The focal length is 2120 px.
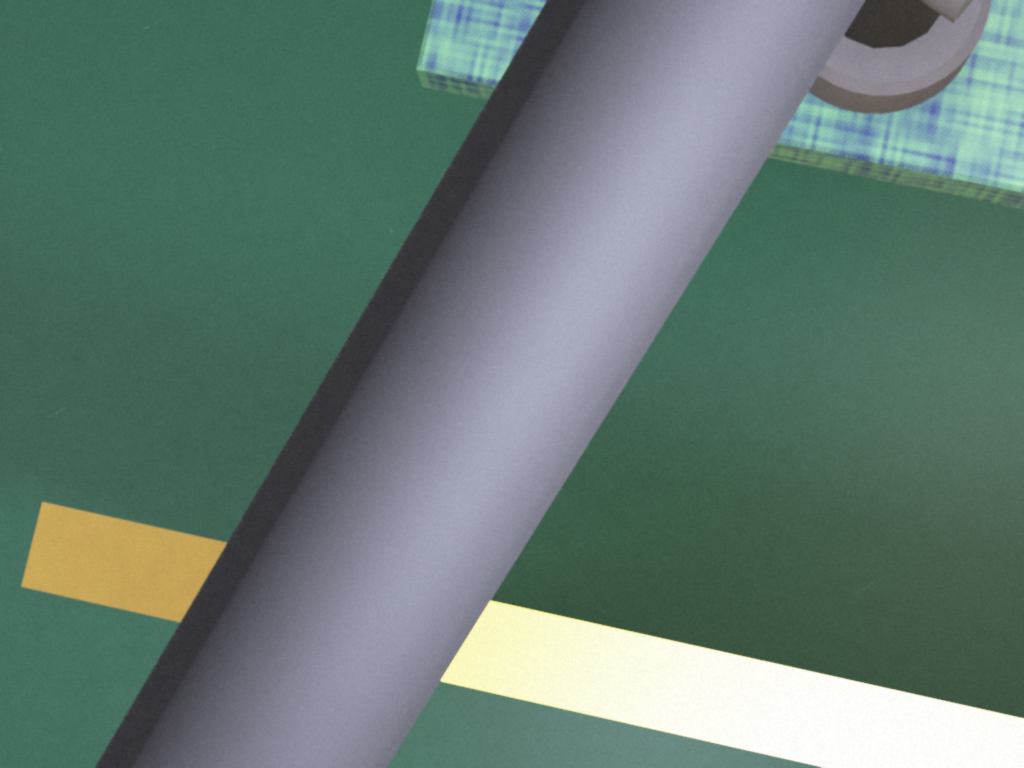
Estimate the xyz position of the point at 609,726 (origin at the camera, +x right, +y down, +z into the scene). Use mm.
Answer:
(69, 243, 1503)

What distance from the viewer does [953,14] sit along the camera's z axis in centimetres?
69.4

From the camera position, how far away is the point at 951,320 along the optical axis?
5.017 feet

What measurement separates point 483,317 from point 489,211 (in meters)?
0.019

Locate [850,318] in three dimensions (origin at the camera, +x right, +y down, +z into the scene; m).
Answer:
(0.245, -0.047, 1.533)

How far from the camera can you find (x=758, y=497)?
1519 millimetres

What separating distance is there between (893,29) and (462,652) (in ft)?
1.274

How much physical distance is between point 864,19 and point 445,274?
44.5 cm

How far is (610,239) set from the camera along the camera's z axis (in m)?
0.367

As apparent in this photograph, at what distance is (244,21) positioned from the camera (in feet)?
5.194

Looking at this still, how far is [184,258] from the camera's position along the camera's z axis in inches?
61.49

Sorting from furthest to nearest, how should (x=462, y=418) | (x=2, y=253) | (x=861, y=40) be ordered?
1. (x=2, y=253)
2. (x=861, y=40)
3. (x=462, y=418)

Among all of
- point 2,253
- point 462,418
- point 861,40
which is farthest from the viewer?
point 2,253

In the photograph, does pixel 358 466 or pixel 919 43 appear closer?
pixel 358 466

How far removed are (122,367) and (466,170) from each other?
47.59 inches

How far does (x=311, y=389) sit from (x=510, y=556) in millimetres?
1159

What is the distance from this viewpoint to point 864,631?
4.933 feet

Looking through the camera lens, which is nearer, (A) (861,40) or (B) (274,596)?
(B) (274,596)

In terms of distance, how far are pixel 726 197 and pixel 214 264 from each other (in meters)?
1.214

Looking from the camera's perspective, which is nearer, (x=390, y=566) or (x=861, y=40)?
(x=390, y=566)

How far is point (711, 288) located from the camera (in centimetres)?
154.1

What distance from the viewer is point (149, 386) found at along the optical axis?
155.1cm

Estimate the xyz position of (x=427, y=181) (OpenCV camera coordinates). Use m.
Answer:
(-0.062, -0.149, 1.561)
